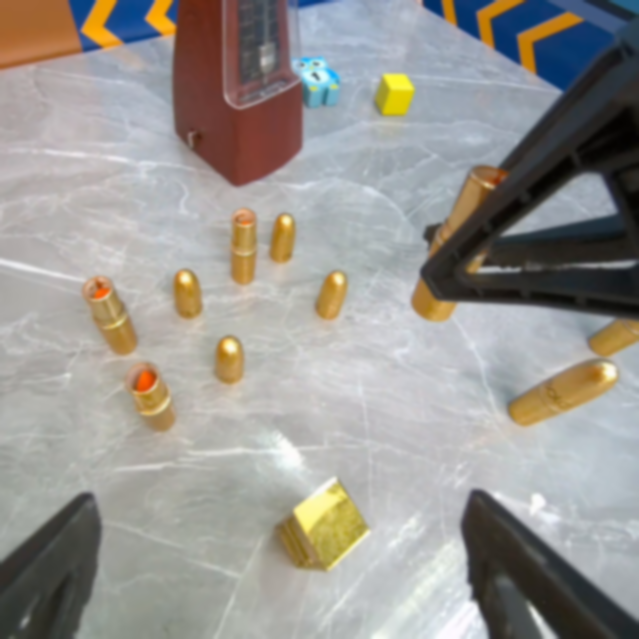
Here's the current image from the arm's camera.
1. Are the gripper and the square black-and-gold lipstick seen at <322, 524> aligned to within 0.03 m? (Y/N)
N
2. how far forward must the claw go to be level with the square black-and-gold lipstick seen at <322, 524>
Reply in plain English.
For the fingertips to be even with the square black-and-gold lipstick seen at <322, 524>, the arm must advance 0.029 m.
